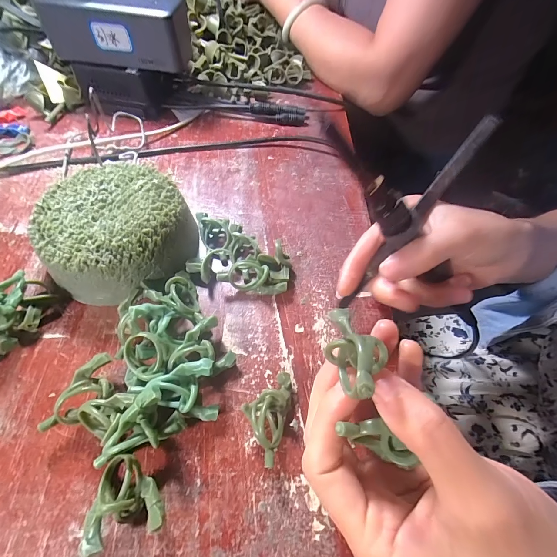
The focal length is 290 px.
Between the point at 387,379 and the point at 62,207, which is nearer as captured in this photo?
the point at 387,379

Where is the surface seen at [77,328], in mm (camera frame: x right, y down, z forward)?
(-140, 35, 206)

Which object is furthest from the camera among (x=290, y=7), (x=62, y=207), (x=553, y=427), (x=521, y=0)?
(x=290, y=7)

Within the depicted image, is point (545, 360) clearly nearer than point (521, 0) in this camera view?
Yes

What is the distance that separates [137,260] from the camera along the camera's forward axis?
0.643 ft

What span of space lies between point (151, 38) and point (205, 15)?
0.146 meters

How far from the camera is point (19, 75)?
0.326 m

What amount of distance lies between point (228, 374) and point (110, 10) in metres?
0.332

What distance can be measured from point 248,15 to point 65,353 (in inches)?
20.14

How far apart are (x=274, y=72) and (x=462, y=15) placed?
8.54 inches

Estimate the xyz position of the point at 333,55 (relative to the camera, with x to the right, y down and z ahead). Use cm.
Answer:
(6.9, -28.1, 37.1)

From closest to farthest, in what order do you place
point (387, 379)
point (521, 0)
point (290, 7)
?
point (387, 379)
point (521, 0)
point (290, 7)

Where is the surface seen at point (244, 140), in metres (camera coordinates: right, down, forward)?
(-0.038, -0.155, 0.331)

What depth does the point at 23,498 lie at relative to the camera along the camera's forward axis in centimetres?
15.4

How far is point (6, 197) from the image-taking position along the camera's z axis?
26.7cm

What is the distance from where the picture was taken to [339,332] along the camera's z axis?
212 millimetres

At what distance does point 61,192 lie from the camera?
0.211 meters

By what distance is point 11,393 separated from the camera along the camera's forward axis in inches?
7.12

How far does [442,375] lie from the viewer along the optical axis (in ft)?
1.033

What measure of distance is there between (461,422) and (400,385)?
228 millimetres

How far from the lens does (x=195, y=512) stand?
15.4 centimetres

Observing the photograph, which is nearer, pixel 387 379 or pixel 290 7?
pixel 387 379

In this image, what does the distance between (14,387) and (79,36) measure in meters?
0.315
